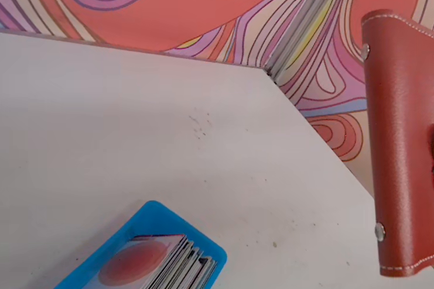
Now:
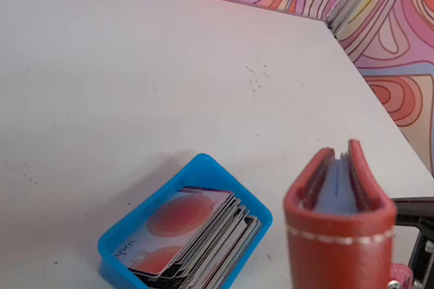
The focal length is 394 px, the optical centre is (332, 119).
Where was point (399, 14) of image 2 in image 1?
[333, 57]
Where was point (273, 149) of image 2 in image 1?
[222, 193]
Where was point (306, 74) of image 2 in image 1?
[249, 119]
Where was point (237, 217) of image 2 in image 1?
[191, 258]
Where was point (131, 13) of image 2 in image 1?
[68, 73]
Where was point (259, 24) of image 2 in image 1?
[200, 76]
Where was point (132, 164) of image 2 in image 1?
[78, 220]
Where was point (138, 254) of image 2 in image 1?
out of view
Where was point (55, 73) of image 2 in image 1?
out of view
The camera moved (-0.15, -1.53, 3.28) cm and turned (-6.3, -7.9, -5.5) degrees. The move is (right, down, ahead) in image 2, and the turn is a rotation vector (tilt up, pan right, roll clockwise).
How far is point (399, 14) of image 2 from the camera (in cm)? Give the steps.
Match in image 1: (333, 57)
Lens distortion: small, but non-square pixels can throw off triangulation
Estimated depth ≈ 85.9 cm
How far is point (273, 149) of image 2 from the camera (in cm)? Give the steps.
Match in image 1: (222, 193)
Lens distortion: small, but non-square pixels can throw off triangulation
Estimated depth ≈ 51.3 cm
